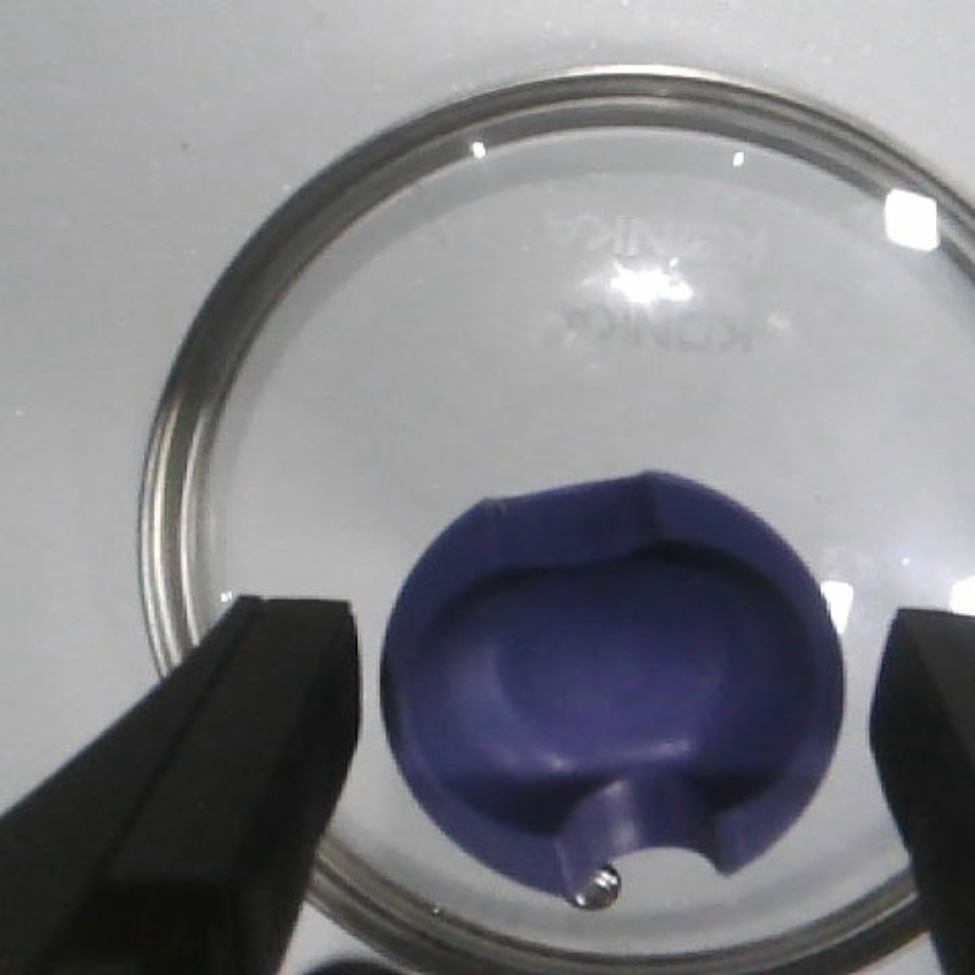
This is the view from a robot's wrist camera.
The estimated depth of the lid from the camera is 134 mm.
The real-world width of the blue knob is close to 62 mm.
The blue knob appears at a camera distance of 140 mm.
